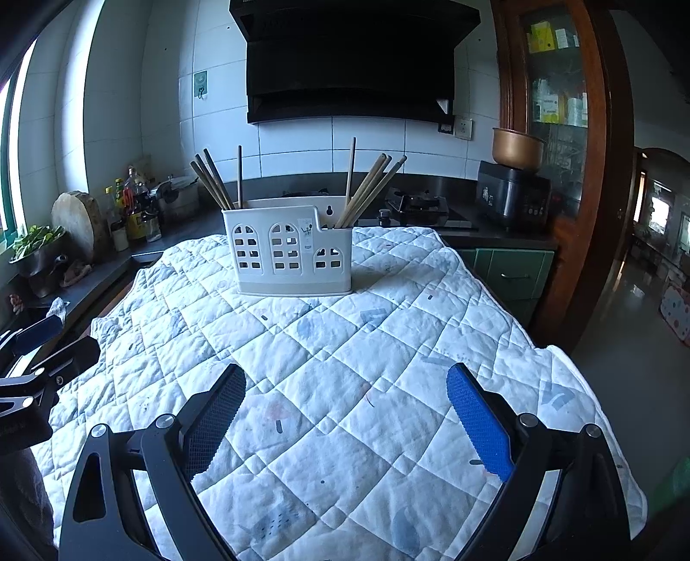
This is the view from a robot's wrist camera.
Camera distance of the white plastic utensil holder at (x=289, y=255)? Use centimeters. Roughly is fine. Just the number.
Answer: 39
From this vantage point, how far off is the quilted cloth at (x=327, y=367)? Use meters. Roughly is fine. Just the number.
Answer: 0.29
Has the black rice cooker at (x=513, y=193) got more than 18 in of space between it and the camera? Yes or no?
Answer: Yes
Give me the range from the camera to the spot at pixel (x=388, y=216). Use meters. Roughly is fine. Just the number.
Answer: 0.84
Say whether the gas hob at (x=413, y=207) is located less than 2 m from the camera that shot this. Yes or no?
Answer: Yes
